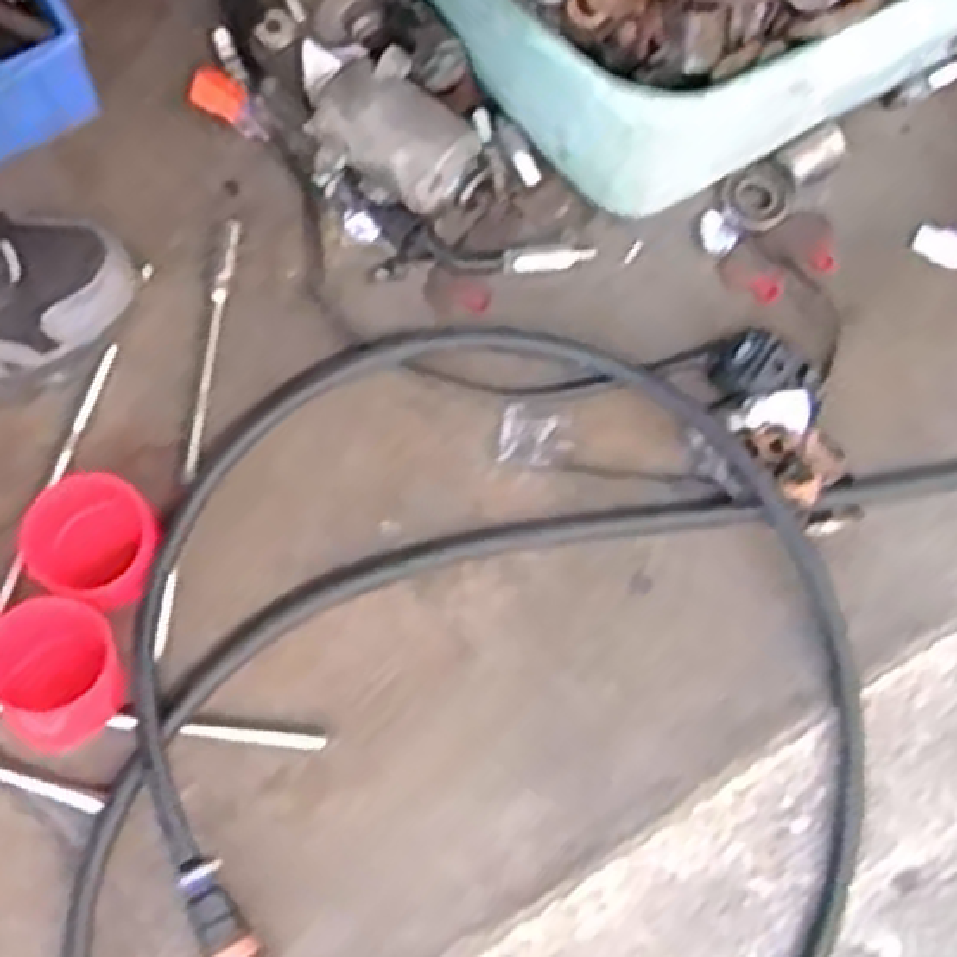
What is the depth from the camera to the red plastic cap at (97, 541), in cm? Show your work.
Opposite edges: (17, 541), (159, 541)
Actual size parallel to the image plane ≈ 7.8 cm
Size in the image = 159 − 17 = 142 px
Focal length ≈ 1370 px
Distance = focal length × actual size ÷ size in the image = 1370 × 7.8 ÷ 142 = 75.3 cm
